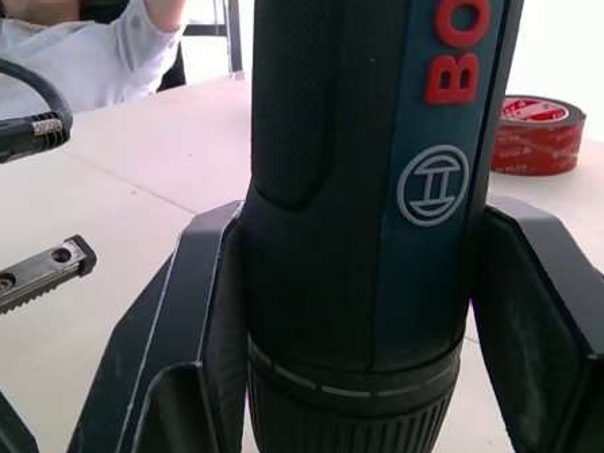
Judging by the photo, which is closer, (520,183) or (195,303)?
(195,303)

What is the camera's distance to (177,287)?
2.73 inches

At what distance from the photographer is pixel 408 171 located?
0.067 m

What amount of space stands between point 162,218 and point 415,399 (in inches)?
14.32

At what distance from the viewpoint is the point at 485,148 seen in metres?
0.071

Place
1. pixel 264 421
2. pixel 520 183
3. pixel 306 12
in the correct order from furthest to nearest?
1. pixel 520 183
2. pixel 264 421
3. pixel 306 12

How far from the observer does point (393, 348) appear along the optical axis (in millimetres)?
79

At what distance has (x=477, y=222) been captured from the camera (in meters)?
0.077

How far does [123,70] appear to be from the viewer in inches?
38.69

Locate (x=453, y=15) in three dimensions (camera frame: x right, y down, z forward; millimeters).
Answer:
(18, -25, 61)

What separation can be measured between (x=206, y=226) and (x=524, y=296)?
4.6cm

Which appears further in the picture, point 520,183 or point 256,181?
point 520,183

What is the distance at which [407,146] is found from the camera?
0.216 feet

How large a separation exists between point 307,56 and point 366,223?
2.3 cm

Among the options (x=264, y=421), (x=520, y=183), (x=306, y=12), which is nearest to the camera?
(x=306, y=12)

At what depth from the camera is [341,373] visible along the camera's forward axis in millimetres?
80

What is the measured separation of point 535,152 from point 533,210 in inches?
16.98

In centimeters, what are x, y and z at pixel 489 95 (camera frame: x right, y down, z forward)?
(2.4, -1.7, 6.8)

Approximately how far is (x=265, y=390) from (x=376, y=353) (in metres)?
0.021

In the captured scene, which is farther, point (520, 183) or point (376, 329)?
point (520, 183)

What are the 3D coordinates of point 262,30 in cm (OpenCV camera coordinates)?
(-0.5, -2.6, 6.8)

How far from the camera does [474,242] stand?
0.258 ft

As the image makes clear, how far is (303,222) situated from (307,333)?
17mm
